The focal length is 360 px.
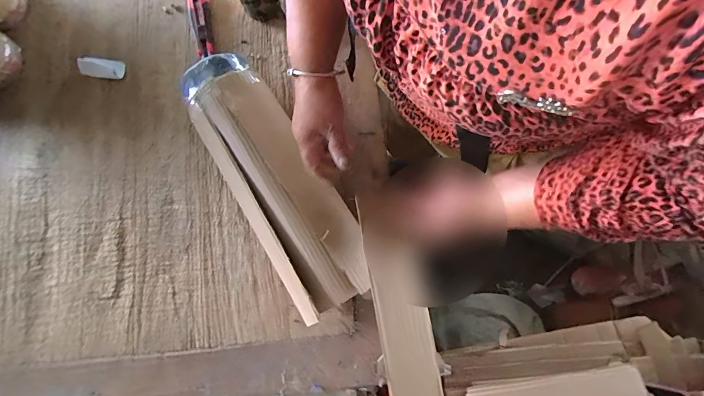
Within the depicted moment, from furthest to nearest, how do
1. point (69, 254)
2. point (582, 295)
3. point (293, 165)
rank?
1. point (582, 295)
2. point (69, 254)
3. point (293, 165)

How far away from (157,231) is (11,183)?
28.3 cm

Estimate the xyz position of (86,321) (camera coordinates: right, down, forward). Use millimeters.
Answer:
(-455, 212, 620)

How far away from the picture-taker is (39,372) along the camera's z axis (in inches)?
23.46

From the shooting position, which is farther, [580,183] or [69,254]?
[69,254]

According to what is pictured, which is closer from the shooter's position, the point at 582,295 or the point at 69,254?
the point at 69,254

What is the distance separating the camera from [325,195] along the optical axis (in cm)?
57.4

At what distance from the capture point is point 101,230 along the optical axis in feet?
2.126

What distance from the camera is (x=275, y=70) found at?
0.698 m

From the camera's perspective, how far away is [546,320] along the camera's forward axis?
45.99 inches

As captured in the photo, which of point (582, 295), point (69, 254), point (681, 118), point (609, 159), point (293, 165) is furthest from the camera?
point (582, 295)

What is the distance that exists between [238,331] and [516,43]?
594 millimetres

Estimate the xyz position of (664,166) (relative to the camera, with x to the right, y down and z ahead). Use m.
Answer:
(0.217, -0.022, 0.251)

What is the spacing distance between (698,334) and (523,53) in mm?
1349

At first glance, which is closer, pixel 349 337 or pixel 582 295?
pixel 349 337

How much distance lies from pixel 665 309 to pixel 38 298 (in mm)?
1627

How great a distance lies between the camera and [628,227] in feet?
1.071

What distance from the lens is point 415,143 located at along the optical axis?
100.8 cm

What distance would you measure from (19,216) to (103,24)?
1.326 feet

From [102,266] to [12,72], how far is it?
0.411 m

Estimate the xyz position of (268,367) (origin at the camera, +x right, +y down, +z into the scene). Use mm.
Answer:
(-138, 281, 598)

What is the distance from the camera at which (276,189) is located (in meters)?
0.549

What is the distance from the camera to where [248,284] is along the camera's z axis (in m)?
0.628
